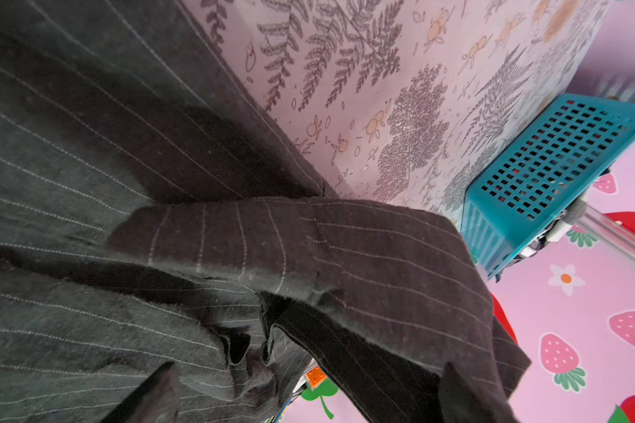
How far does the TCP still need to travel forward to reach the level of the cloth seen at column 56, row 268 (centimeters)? Approximately 3.2 centimeters
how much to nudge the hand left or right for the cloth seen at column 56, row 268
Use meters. Left: 0.098 meters
